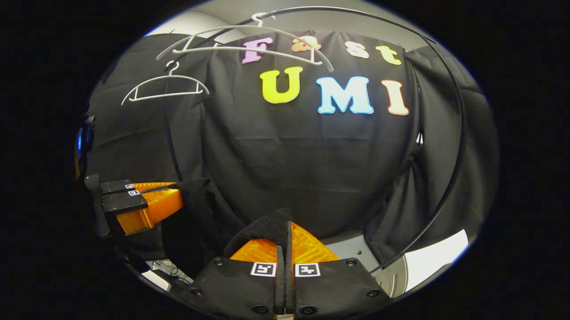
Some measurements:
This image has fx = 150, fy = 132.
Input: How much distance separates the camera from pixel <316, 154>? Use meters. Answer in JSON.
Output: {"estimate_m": 0.875}
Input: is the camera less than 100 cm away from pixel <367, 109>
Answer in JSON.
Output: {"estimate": true}
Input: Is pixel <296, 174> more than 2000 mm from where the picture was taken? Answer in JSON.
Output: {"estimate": false}
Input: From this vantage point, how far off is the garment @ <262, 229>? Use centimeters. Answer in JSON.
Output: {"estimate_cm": 11.0}
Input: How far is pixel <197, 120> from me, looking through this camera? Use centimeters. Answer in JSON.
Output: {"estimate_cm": 90.9}
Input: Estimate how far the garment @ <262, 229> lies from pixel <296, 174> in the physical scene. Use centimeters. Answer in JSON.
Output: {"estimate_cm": 83.7}
